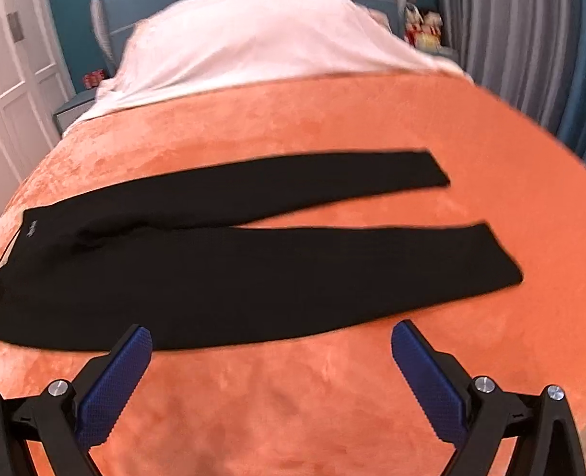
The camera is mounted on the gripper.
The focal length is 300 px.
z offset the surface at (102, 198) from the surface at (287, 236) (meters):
0.105
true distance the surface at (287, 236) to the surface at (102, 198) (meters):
0.399
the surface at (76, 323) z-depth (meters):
0.307
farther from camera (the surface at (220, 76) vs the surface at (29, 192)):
surface at (220, 76)
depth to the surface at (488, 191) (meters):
0.463
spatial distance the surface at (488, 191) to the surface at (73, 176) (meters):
0.958
